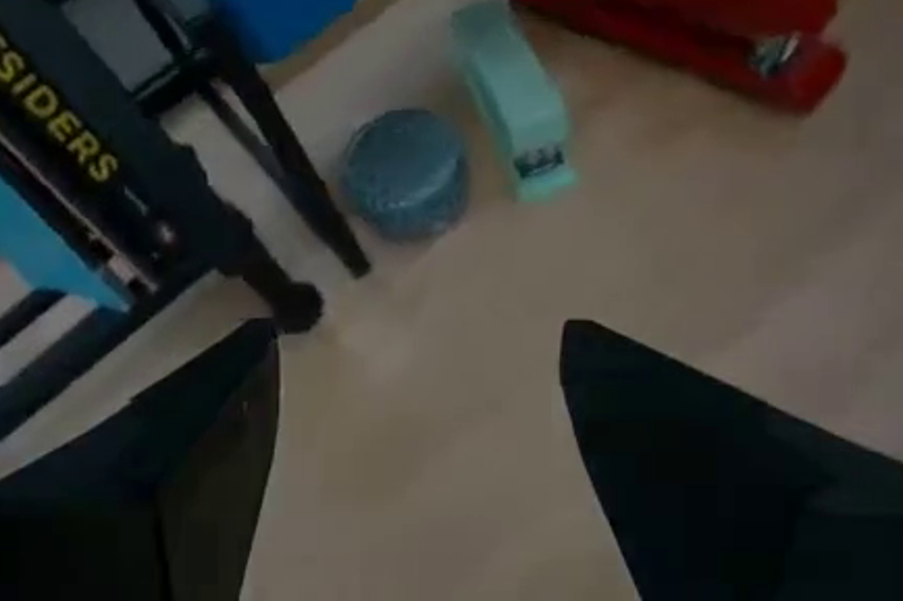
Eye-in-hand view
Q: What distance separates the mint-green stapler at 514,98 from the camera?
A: Roughly 31.6 cm from the viewpoint.
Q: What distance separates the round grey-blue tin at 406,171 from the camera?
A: Roughly 32.7 cm from the viewpoint.
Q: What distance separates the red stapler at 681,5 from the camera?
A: Roughly 33.2 cm from the viewpoint.
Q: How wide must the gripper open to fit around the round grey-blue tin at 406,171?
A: Roughly 6.4 cm.
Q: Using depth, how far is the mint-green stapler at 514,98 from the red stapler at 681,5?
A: Roughly 10.2 cm in a straight line.
